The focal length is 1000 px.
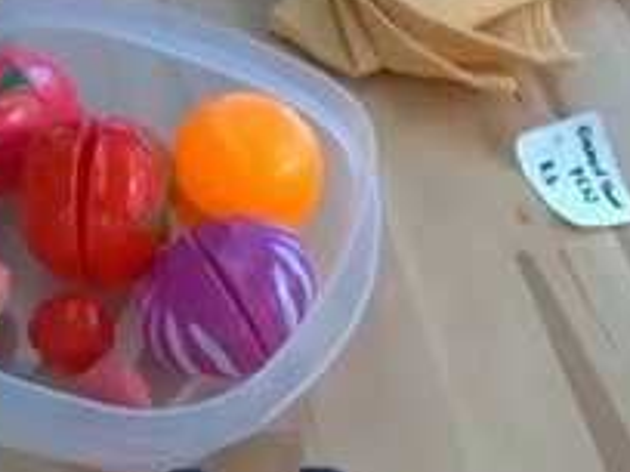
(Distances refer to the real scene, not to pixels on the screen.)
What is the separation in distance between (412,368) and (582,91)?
0.18 metres

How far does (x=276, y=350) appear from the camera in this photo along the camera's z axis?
292mm

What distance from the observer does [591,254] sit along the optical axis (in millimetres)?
401

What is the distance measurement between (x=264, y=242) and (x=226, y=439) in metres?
0.06

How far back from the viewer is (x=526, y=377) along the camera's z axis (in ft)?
1.16

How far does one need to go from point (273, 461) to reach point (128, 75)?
157 millimetres

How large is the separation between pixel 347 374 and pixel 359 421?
0.060 ft

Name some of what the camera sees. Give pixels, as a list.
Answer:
- round clear tupperware [78,214]

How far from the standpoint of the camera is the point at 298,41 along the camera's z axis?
0.45 m

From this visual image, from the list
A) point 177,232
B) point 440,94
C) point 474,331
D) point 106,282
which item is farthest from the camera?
point 440,94

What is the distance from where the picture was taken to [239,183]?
1.096ft

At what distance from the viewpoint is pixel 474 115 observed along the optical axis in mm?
445

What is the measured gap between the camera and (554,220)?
0.41m

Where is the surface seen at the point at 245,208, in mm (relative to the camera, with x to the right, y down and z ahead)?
(-24, -9, 333)

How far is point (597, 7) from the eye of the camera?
516 mm

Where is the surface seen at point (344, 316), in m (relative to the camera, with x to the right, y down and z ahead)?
(0.008, 0.026, 0.328)

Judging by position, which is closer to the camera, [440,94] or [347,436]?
[347,436]

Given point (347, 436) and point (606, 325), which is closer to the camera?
point (347, 436)
